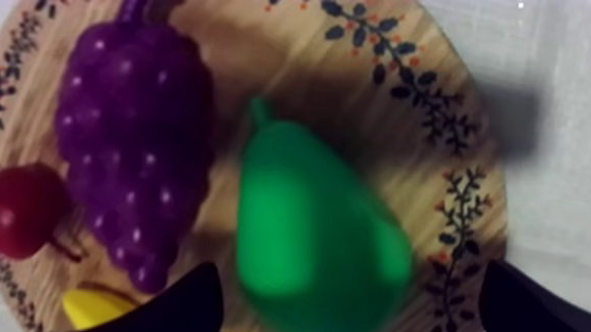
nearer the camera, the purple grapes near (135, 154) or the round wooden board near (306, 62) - The purple grapes
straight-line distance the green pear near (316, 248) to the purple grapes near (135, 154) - 7.3 centimeters
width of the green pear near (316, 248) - 7.4 centimeters
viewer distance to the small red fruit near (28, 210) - 15.6 centimeters
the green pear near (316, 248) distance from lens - 12.2 centimeters
